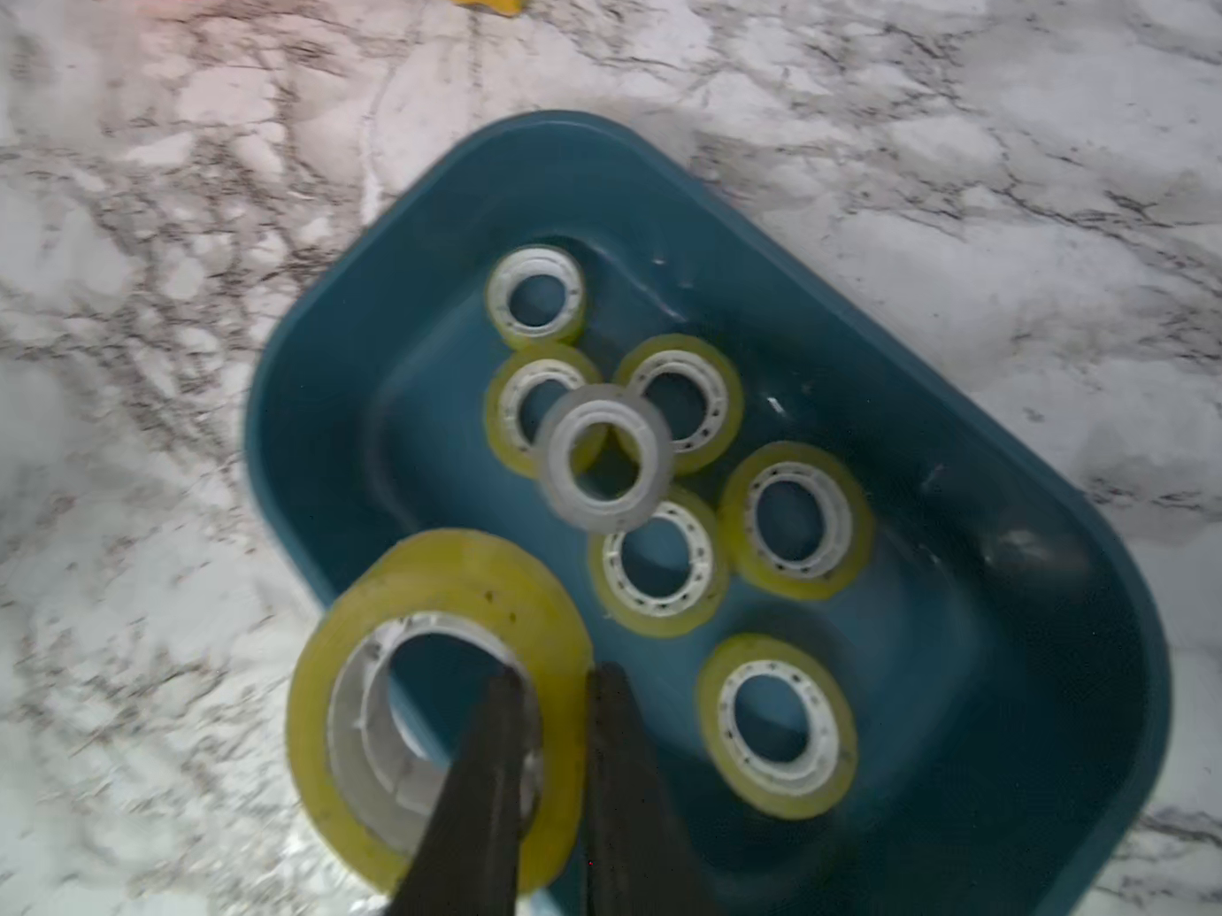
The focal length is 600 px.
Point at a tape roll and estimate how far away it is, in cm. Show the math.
Pixel: (795, 788)
Edge pixels: (715, 765), (836, 686)
Apparent size = sqrt((836 - 715)**2 + (765 - 686)**2) = 145 px
Real size ~ 4.5 cm
Depth = focal length * real size / apparent size = 600 * 4.5 / 145 = 18.6 cm
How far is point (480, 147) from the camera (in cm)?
20.5
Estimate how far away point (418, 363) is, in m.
0.253
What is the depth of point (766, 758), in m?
0.202
